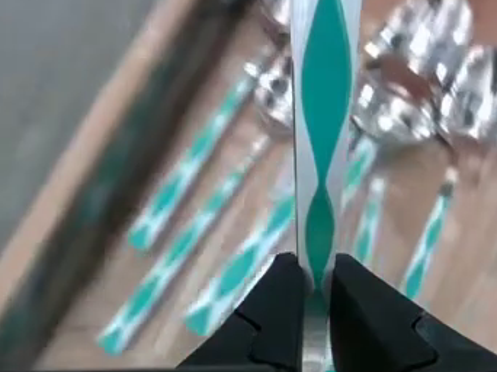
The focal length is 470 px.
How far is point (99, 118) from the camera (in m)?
0.23
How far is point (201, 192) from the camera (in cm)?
23.1
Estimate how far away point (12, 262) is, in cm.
21.5
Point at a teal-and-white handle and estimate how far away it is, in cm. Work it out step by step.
Position in the image: (116, 334)
Edge pixels: (105, 351), (267, 138)
Apparent size = sqrt((267 - 105)^2 + (351 - 138)^2) = 268 px
Physical size: about 12.7 cm
Depth = focal length * physical size / apparent size = 470 * 12.7 / 268 = 22.3 cm
